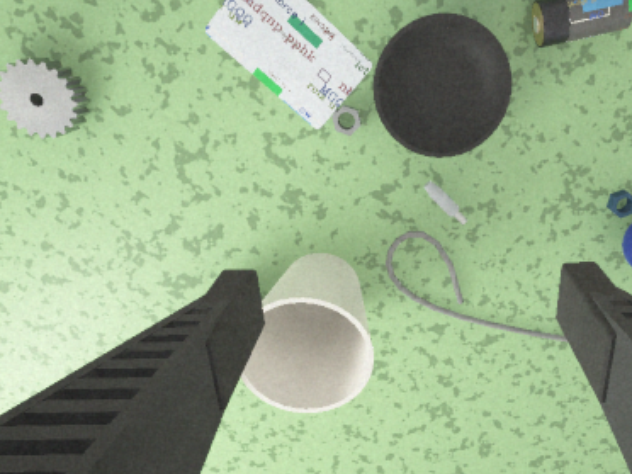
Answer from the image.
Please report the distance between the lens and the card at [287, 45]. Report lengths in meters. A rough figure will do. ~0.31 meters
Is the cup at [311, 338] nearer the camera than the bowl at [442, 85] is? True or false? False
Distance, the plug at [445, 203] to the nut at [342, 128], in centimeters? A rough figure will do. ~8 centimeters
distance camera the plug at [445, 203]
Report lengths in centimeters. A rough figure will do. ~32 centimeters
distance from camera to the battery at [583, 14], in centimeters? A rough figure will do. ~25 centimeters
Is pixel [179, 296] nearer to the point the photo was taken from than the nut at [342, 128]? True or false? False
